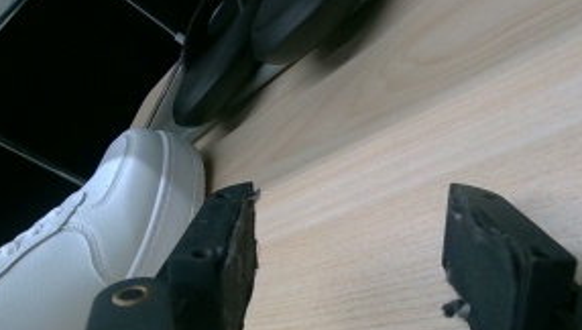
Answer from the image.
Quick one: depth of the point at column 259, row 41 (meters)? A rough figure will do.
0.23 meters

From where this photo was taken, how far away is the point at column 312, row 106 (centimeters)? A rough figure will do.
23 centimeters

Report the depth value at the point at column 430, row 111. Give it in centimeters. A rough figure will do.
16 centimeters

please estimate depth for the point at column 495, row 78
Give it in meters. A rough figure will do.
0.14 meters

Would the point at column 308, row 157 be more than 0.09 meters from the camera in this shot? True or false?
True

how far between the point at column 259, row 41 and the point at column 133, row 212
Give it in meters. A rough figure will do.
0.12 meters

